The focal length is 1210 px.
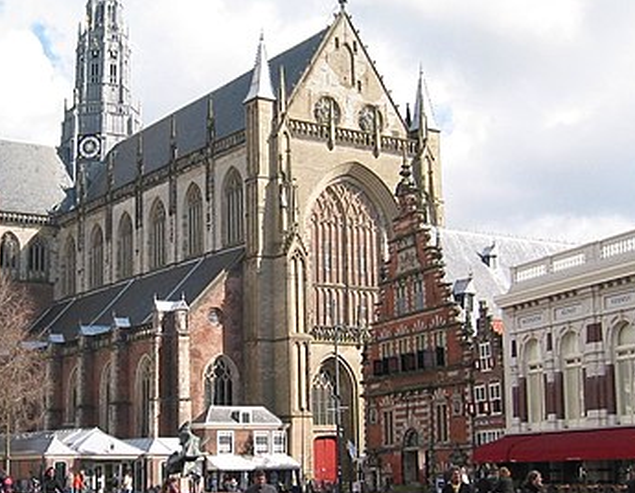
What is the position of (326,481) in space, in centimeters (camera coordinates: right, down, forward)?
(54, 1362, 7020)

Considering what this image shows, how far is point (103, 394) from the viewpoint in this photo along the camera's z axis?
7721 cm

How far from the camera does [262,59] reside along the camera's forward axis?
7174cm

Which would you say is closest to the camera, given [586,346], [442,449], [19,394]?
[586,346]

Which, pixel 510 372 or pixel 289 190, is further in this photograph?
pixel 289 190

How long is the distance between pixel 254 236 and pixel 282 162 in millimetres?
4560

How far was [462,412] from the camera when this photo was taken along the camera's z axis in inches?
2160

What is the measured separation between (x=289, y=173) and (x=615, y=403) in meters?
30.3

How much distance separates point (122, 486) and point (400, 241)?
17.9 m

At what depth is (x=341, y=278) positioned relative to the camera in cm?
7304

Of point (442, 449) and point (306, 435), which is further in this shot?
point (306, 435)

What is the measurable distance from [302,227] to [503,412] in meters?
22.3

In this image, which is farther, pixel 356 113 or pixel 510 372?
pixel 356 113

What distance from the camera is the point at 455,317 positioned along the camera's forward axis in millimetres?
56157

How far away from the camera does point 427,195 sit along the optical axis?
7357cm

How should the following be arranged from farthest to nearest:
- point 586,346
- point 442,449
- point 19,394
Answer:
point 19,394
point 442,449
point 586,346

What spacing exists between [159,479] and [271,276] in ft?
43.1

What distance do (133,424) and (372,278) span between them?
17145mm

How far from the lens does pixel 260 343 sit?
69.5 m

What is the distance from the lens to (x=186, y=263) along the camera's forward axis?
255ft

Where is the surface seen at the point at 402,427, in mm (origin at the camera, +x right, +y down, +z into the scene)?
(4126, 8847, 59337)

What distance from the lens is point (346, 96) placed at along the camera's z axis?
246ft

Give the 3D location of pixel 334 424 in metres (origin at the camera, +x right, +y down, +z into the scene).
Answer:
(0.97, 10.41, 71.04)
